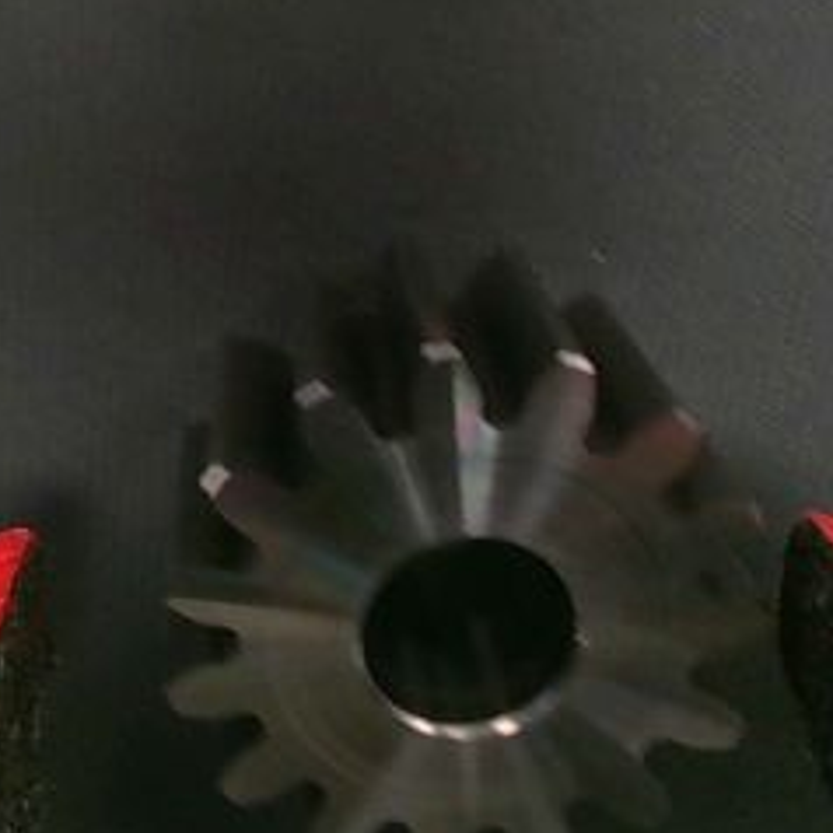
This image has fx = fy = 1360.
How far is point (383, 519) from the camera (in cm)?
8.8
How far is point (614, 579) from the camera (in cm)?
9.0
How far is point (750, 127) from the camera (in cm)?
10.9
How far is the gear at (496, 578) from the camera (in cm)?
9.3
